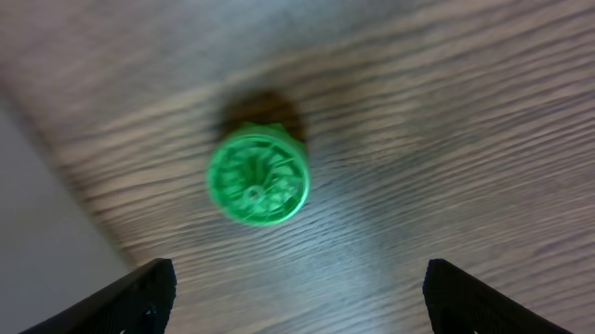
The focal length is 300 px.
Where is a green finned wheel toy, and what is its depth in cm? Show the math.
Location: (258, 170)
Opposite edges: (207, 175), (310, 175)
Size in the image = 310 - 207 = 103 px
True size ≈ 5.0 cm
Depth = focal length × true size / size in the image = 300 × 5.0 / 103 = 14.6 cm
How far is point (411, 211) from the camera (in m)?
0.182
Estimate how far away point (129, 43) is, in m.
0.146
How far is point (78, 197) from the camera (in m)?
0.176
